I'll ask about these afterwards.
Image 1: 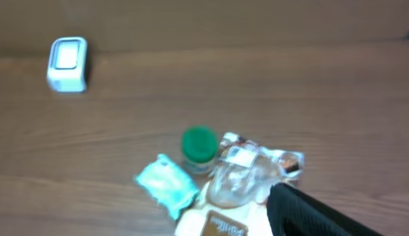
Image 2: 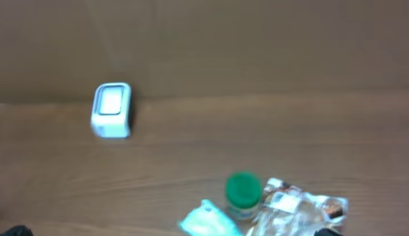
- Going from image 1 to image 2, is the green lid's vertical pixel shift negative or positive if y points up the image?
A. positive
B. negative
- B. negative
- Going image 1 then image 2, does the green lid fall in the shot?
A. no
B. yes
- B. yes
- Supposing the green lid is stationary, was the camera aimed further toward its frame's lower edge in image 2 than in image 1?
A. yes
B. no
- B. no
